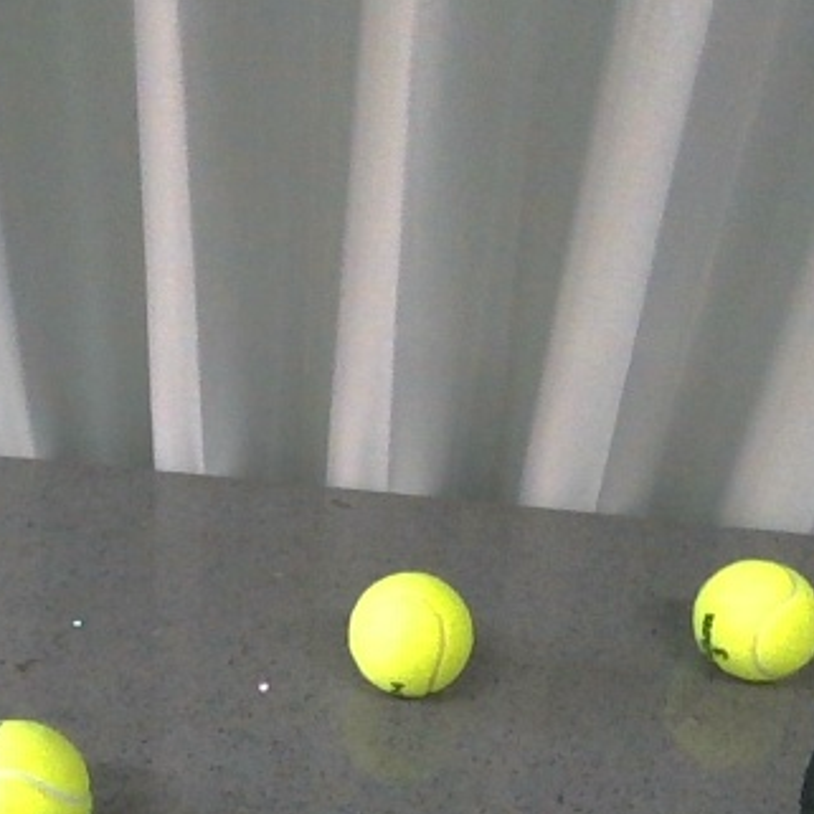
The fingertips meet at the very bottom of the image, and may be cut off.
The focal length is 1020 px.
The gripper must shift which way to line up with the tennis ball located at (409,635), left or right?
Right
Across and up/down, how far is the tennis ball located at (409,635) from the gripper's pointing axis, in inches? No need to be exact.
2 inches right / 9 inches down
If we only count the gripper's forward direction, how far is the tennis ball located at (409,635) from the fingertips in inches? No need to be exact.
14 inches
